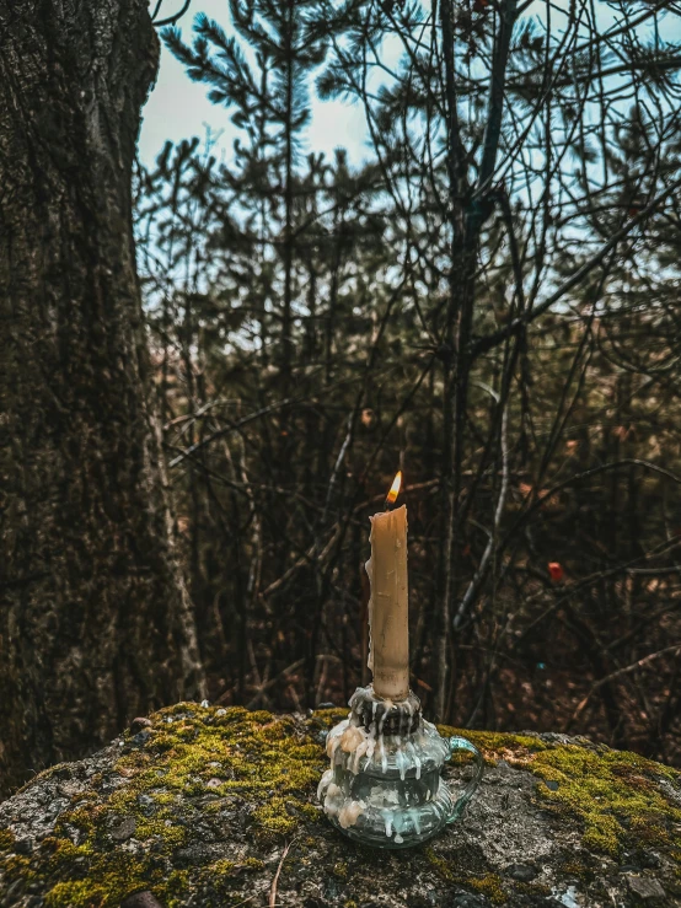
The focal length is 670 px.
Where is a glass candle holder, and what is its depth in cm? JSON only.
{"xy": [391, 773], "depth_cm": 36.4}
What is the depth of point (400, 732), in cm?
37.5
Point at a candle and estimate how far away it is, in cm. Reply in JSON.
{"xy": [389, 601], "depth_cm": 37.0}
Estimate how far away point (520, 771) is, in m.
0.46
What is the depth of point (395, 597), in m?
0.37
